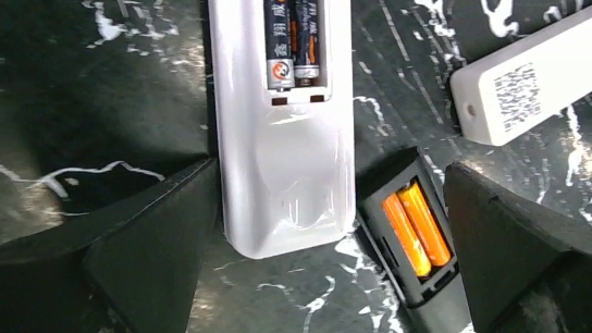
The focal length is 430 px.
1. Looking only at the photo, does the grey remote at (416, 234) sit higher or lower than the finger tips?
lower
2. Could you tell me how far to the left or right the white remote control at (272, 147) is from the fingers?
0.019 m to the left
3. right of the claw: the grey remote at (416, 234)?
yes
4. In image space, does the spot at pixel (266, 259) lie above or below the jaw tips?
below
